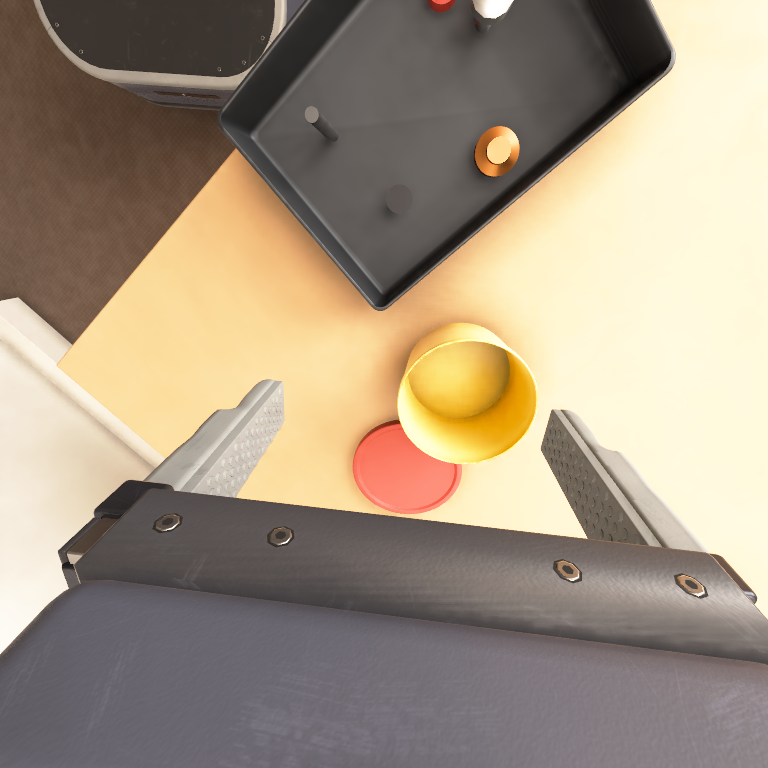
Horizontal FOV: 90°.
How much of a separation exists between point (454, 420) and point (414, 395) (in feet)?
0.144

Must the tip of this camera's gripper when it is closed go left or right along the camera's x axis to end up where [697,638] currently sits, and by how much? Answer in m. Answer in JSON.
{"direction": "right", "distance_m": 0.034}

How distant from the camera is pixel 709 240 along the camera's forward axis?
28.5 cm

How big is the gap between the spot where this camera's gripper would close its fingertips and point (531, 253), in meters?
0.206

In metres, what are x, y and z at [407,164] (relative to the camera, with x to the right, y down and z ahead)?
(0.017, -0.160, 0.280)

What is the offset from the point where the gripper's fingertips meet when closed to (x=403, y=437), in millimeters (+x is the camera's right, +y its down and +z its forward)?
(6, 38, 203)

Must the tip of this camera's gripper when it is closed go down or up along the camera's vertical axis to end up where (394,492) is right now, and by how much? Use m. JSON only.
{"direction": "down", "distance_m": 0.098}

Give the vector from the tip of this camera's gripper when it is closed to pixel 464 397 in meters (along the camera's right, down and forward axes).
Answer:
(0.061, -0.001, 0.187)

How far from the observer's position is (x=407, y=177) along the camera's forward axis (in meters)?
0.283

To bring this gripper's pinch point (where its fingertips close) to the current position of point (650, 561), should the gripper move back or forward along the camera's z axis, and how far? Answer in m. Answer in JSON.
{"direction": "back", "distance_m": 0.093}

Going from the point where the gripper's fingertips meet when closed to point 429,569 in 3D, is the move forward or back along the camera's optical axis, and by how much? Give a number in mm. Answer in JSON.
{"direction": "back", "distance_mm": 99}

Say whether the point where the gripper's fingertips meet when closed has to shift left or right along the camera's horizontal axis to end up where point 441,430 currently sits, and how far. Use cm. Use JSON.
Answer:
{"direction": "right", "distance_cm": 3.8}

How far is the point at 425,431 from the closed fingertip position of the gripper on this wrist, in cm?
16.4

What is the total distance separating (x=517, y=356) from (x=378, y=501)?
0.217 meters

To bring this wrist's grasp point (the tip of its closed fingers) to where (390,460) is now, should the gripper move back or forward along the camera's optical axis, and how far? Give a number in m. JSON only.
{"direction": "forward", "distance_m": 0.214}

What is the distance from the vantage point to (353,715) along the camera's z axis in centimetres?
4.4

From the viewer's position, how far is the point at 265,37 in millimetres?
701

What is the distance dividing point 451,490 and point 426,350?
0.574 feet

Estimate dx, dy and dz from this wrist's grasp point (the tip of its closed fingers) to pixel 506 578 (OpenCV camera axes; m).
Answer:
(0.008, 0.019, -0.099)

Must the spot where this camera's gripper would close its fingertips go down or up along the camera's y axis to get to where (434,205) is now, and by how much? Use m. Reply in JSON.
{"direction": "up", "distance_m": 0.148}
